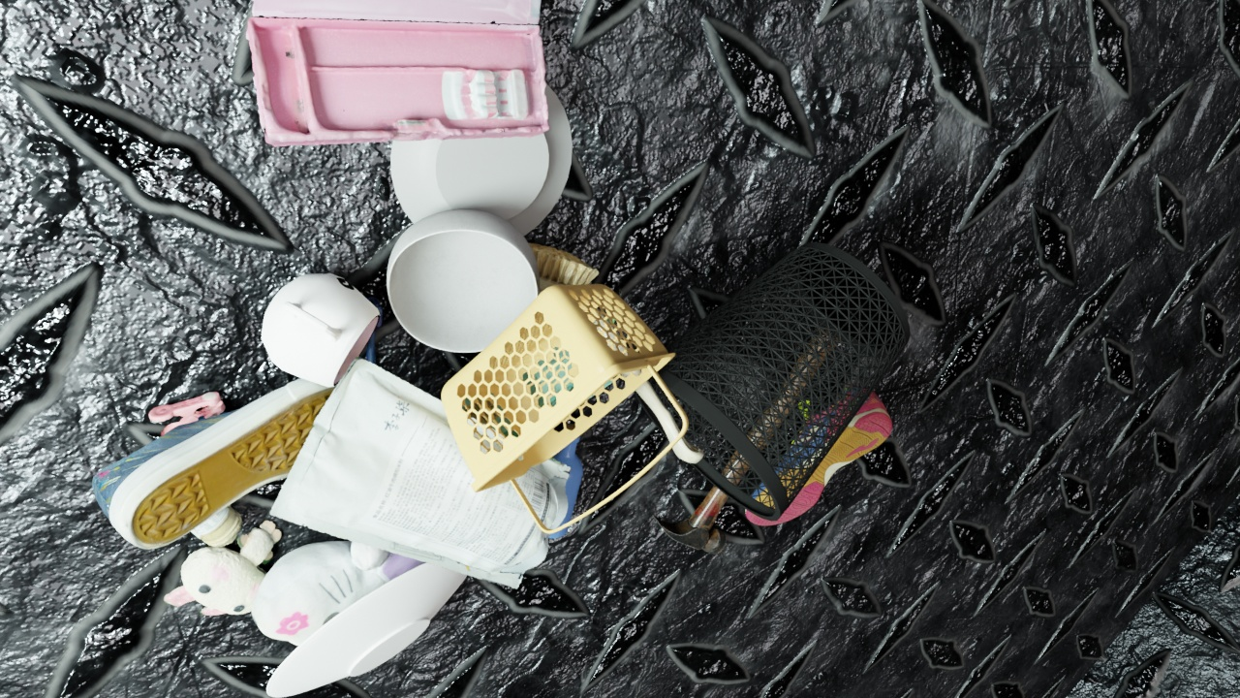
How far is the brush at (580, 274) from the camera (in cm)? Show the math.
Opposite edges: (530, 246), (701, 456)
Physical span across the line of sight ≈ 26.3 cm
Apparent span = √((701 - 530)² + (456 - 246)²) = 271 px
Focal length ≈ 890 px
Distance = focal length × physical span / apparent span = 890 × 26.3 / 271 = 86.4 cm
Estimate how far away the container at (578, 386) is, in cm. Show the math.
Opposite edges: (465, 462), (673, 353)
Physical span across the line of sight ≈ 20.5 cm
Apparent span = √((673 - 465)² + (462 - 353)²) = 235 px
Distance = focal length × physical span / apparent span = 890 × 20.5 / 235 = 77.6 cm
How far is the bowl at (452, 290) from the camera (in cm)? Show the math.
Opposite edges: (386, 281), (537, 281)
Physical span across the line of sight ≈ 13.5 cm
Apparent span = 537 - 386 = 151 px
Distance = focal length × physical span / apparent span = 890 × 13.5 / 151 = 79.6 cm
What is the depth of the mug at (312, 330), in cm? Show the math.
Opposite edges: (348, 284), (282, 370)
Physical span across the line of sight ≈ 8.9 cm
Apparent span = √((348 - 282)² + (370 - 284)²) = 108 px
Distance = focal length × physical span / apparent span = 890 × 8.9 / 108 = 73.3 cm
